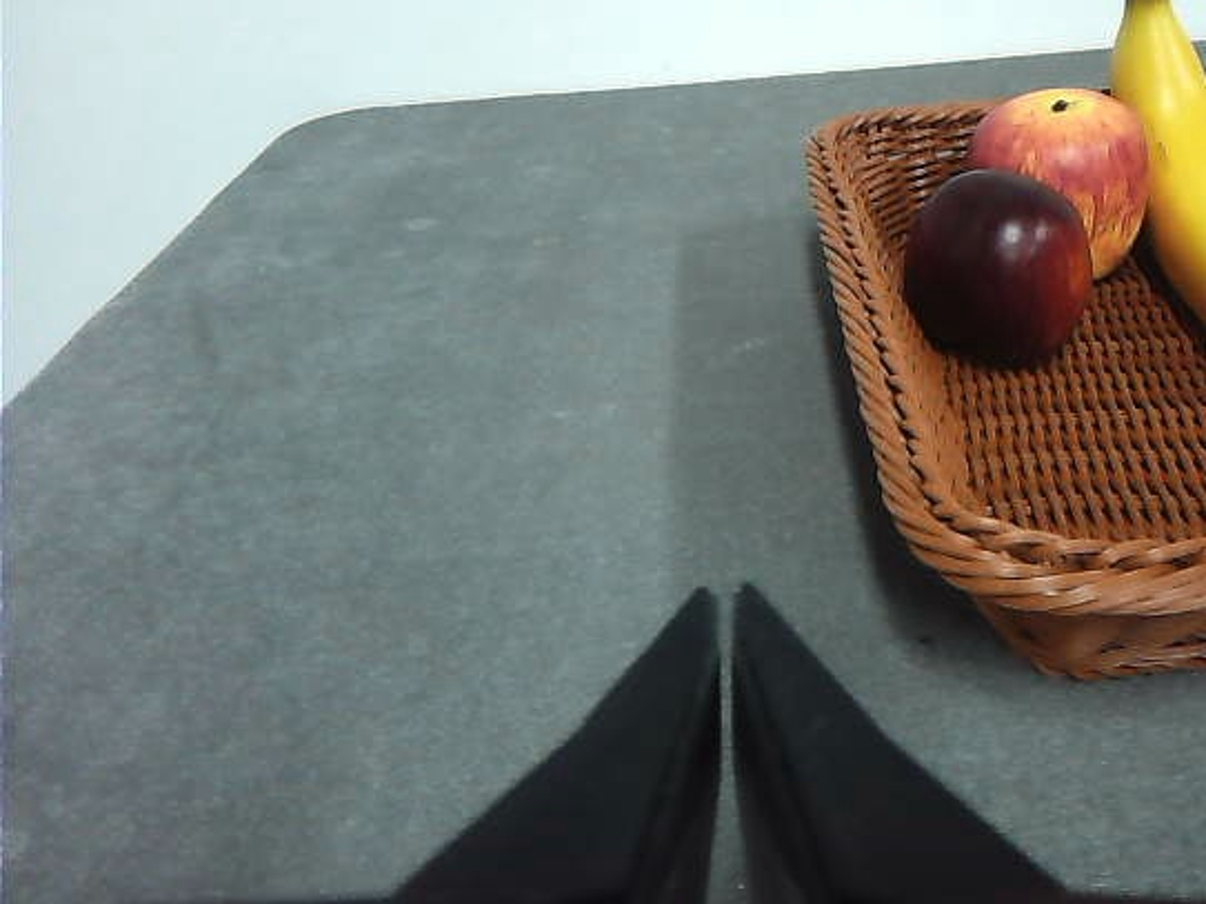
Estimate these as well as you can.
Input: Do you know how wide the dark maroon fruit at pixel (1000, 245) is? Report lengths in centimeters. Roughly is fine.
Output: Around 6 cm across.
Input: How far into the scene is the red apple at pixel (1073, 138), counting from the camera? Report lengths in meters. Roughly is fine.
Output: 0.37 m, roughly.
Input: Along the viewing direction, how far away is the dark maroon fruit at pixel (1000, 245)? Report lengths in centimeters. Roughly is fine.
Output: It's roughly 33 cm from the lens.
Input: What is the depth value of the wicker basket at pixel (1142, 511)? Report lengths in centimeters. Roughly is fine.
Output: 29 cm.
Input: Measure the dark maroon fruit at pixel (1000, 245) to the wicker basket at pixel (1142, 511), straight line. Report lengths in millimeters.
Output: Roughly 94 mm in a straight line.
